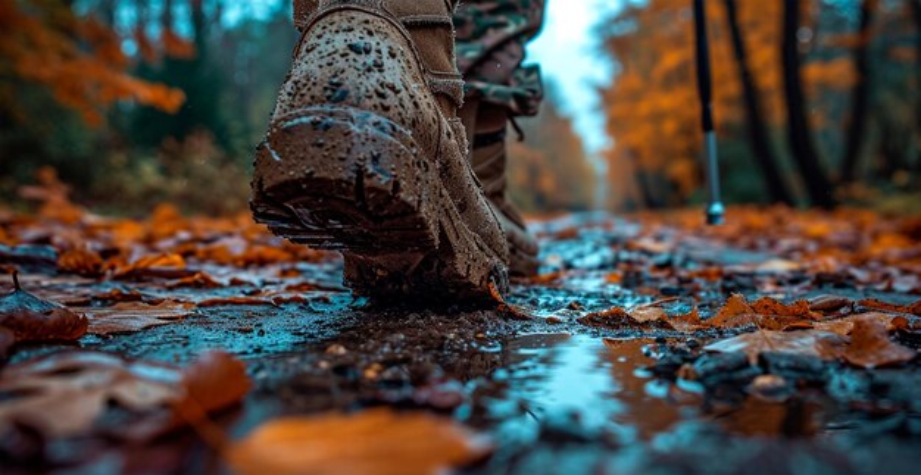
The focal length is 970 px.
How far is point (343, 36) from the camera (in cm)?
63.6
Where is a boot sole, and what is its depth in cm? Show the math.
Location: (370, 206)
Edge pixels: (267, 136), (502, 291)
Size in pixels = √((502 − 267)² + (291 − 136)²) = 282 px
Physical size ≈ 17.5 cm
Depth = focal length × physical size / size in pixels = 970 × 17.5 / 282 = 60.2 cm
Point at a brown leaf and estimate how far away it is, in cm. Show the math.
Location: (781, 343)
Edge pixels: (703, 347), (845, 341)
Size in pixels = √((845 − 703)² + (347 − 341)²) = 142 px
Physical size ≈ 7.8 cm
Depth = focal length × physical size / size in pixels = 970 × 7.8 / 142 = 53.3 cm
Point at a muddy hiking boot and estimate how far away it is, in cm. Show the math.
Location: (498, 180)
Edge pixels: (475, 100), (527, 275)
Size in pixels = √((527 − 475)² + (275 − 100)²) = 183 px
Physical size ≈ 18.8 cm
Depth = focal length × physical size / size in pixels = 970 × 18.8 / 183 = 99.7 cm
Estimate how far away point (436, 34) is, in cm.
71.0
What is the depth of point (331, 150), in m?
0.571
